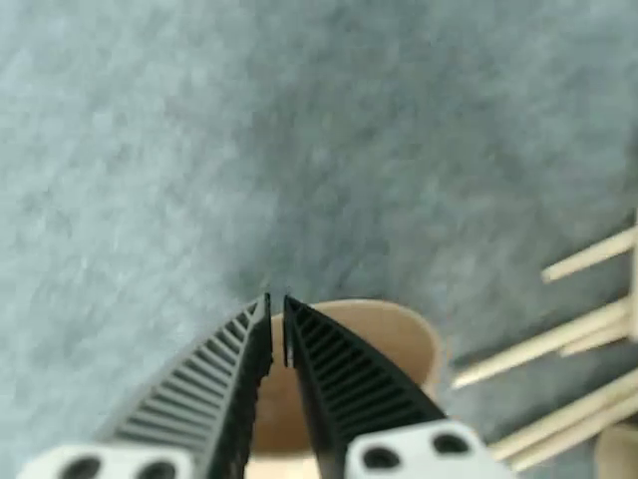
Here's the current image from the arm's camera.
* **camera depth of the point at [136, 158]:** 6.6 inches
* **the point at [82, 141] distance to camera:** 6.7 inches
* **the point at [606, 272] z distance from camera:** 5.7 inches
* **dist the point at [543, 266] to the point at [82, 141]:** 6.7 inches
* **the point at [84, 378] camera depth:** 7.6 inches
